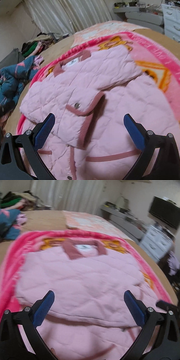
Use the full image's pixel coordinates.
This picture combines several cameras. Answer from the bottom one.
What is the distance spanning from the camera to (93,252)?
0.43m

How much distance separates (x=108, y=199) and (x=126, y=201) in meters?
0.66

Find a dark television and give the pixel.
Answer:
(166, 213)

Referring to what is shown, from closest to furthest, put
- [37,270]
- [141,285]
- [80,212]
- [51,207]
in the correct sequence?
1. [37,270]
2. [141,285]
3. [80,212]
4. [51,207]

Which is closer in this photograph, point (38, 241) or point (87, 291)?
point (87, 291)

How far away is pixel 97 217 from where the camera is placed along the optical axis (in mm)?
1321

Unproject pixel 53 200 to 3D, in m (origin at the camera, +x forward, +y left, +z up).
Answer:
(1.616, 0.999, 1.925)

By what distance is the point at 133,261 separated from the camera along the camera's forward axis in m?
0.43

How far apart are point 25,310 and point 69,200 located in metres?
2.69

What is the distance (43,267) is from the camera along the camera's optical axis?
222 mm

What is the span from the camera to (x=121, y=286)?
0.872 ft

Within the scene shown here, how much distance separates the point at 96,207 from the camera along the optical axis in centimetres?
225.5

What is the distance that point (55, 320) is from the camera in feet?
0.57

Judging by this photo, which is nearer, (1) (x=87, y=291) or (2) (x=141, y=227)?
(1) (x=87, y=291)

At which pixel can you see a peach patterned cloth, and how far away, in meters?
[88,221], 0.958 meters

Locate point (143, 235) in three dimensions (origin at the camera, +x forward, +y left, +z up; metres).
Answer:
(1.339, -1.066, 0.674)

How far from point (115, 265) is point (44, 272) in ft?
0.90

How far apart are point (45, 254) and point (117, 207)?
2.82 metres

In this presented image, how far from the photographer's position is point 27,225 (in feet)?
1.81
